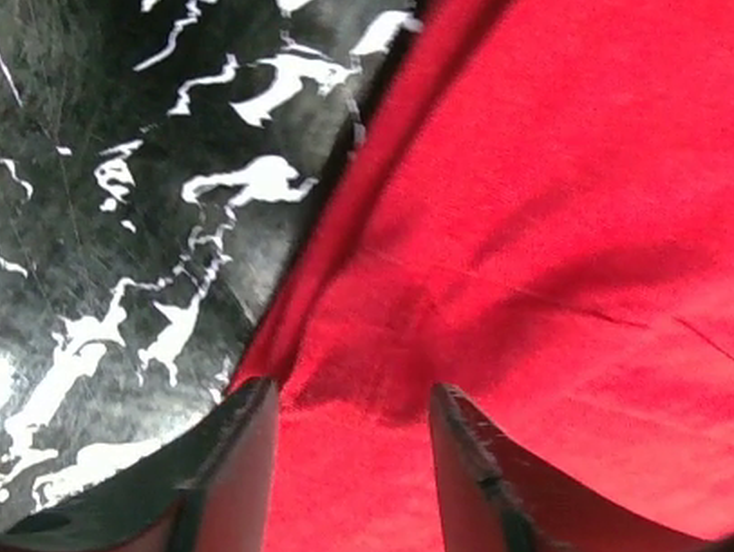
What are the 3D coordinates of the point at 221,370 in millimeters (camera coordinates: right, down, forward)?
(-32, 21, 155)

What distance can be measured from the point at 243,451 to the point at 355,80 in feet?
0.215

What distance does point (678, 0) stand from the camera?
13.1 cm

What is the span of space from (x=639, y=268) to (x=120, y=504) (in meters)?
0.130

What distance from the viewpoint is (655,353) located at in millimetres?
194

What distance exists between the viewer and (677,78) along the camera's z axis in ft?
0.463

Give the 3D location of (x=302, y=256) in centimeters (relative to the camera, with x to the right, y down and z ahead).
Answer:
(-1.3, -0.4, 14.2)

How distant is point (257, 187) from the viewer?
0.131 m

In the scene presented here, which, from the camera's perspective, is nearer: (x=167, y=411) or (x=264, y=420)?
(x=264, y=420)

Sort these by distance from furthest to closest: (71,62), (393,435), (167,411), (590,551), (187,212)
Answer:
(393,435)
(167,411)
(187,212)
(71,62)
(590,551)

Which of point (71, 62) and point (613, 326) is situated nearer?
point (71, 62)

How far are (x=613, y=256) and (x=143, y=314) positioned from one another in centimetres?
10.5

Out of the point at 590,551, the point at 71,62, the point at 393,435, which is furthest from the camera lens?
the point at 393,435

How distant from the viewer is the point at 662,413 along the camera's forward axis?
217 millimetres

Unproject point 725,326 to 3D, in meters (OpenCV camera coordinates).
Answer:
(0.101, 0.014, 0.197)

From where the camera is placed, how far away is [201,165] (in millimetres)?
124

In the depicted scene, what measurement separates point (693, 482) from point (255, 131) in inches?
8.82

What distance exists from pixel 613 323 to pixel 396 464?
0.069m

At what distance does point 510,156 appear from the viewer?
140mm

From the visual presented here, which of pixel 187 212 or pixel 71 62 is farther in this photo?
pixel 187 212

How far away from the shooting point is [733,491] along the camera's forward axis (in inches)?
11.01

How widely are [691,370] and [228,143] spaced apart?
0.504 feet

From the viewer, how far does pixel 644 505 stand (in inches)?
10.34
